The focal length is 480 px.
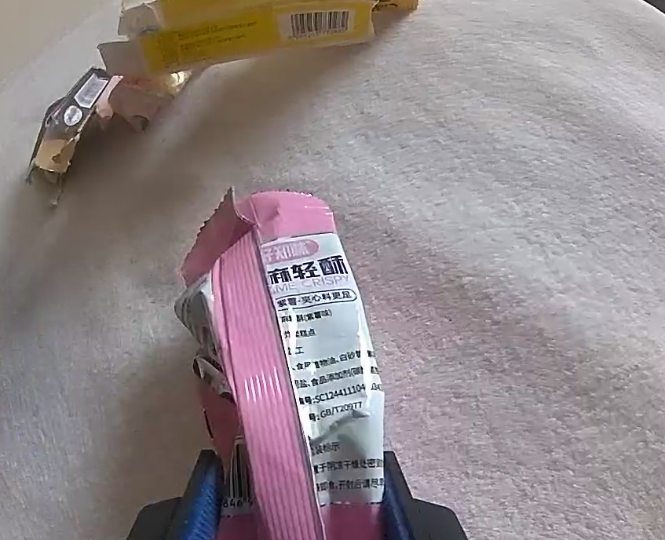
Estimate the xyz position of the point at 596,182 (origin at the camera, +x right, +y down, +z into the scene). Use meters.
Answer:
(0.103, -0.038, 0.168)

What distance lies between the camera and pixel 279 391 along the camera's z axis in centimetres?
9.9

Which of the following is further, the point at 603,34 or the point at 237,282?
the point at 603,34

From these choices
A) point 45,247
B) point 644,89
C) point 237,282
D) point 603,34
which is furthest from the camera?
point 45,247

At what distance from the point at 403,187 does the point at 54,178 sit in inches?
7.66

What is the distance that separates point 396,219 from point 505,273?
4.6cm

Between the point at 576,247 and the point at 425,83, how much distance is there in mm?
104

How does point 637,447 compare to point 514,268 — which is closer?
point 637,447

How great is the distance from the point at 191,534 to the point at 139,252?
160mm

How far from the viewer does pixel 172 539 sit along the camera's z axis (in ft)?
0.238

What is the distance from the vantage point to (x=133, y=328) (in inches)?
7.57

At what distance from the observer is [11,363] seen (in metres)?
0.206

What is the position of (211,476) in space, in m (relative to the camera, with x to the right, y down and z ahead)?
(-0.027, 0.045, 0.097)

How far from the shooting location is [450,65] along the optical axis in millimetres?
215

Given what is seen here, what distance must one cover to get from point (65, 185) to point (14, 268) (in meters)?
0.059

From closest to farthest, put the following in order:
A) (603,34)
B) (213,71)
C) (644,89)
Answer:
1. (644,89)
2. (603,34)
3. (213,71)

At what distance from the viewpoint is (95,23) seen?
36.9cm

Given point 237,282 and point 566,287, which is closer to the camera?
point 237,282

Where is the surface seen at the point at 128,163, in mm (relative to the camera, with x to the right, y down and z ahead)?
(-110, -62, 246)

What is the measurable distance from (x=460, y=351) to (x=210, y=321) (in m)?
0.083

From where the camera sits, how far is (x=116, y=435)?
171 millimetres

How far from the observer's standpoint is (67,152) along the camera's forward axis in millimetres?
228

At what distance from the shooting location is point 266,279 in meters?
0.113
